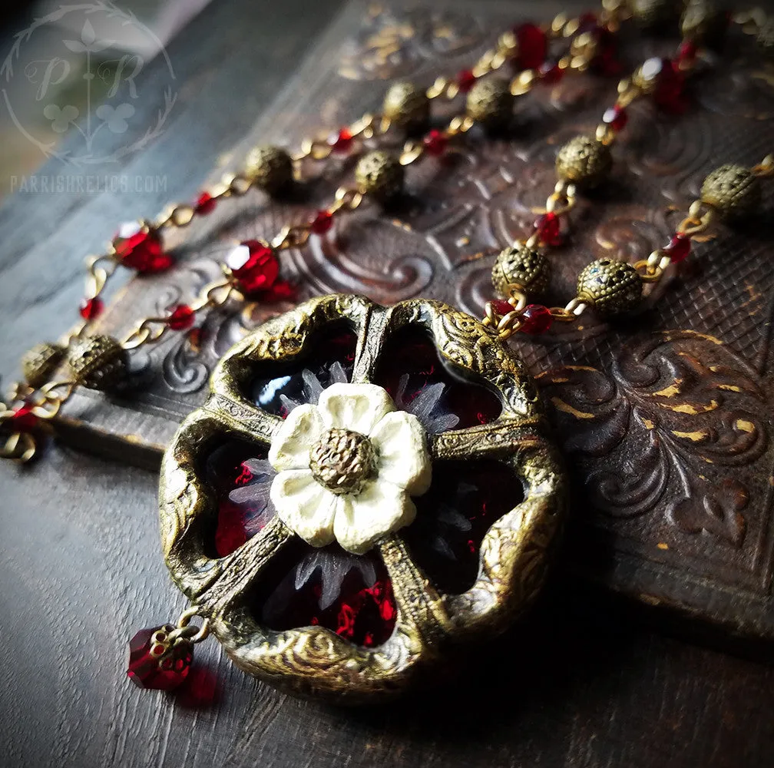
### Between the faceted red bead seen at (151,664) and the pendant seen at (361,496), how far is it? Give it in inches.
1.2 inches

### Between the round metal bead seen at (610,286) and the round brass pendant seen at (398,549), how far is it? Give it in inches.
1.8 inches

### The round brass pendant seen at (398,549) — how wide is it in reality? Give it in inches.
1.7 inches

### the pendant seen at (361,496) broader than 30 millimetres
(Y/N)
Y

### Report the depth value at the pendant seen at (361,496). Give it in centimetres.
11.9 centimetres

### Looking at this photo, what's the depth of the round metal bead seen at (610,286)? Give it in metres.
0.137 metres

